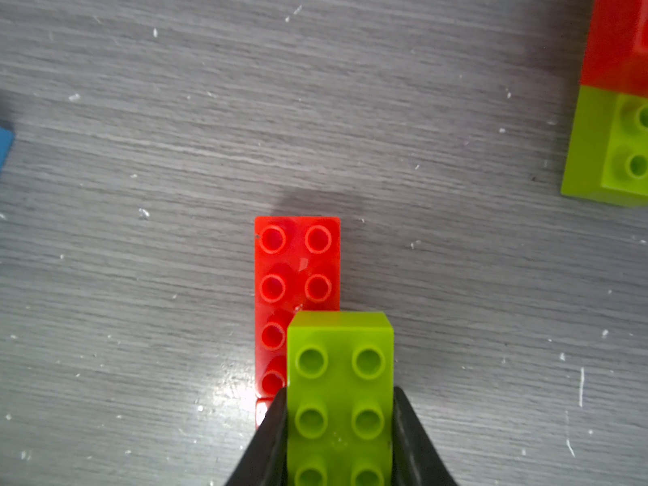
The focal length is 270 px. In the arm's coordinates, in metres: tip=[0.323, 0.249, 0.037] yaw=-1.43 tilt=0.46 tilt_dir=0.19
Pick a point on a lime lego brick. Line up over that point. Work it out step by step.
Lime lego brick: at (341, 345)
Going straight down, the gripper lands at: (343, 400)
Offset right in the image ≈ 0.000 m
Offset up in the image ≈ 0.025 m
Image right, in the arm's axes = (cos(yaw), sin(yaw)) = (cos(-1.43), sin(-1.43)) = (0.140, -0.990)
Image up, in the arm's axes = (-sin(yaw), cos(yaw)) = (0.990, 0.140)
Move = offset right × image right + offset up × image up = 0.000 × (0.140, -0.990) + 0.025 × (0.990, 0.140) = (0.025, 0.004) m
Target = tip + move = (0.323, 0.249) + (0.025, 0.004) = (0.348, 0.253) m
Distance to move = √(0.025² + 0.004²) = 0.025 m
Lined up to begin with (within 0.02 m)? 0.025 ≥ 0.02, so no
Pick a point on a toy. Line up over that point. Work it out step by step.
Toy: at (295, 244)
Going straight down, the gripper lands at: (343, 400)
Offset right in the image ≈ -0.018 m
Offset up in the image ≈ 0.051 m
Image right, in the arm's axes = (cos(yaw), sin(yaw)) = (cos(-1.43), sin(-1.43)) = (0.140, -0.990)
Image up, in the arm's axes = (-sin(yaw), cos(yaw)) = (0.990, 0.140)
Move = offset right × image right + offset up × image up = -0.018 × (0.140, -0.990) + 0.051 × (0.990, 0.140) = (0.048, 0.025) m
Target = tip + move = (0.323, 0.249) + (0.048, 0.025) = (0.371, 0.274) m
Distance to move = √(0.048² + 0.025²) = 0.054 m
Lined up to begin with (within 0.02 m)? 0.054 ≥ 0.02, so no
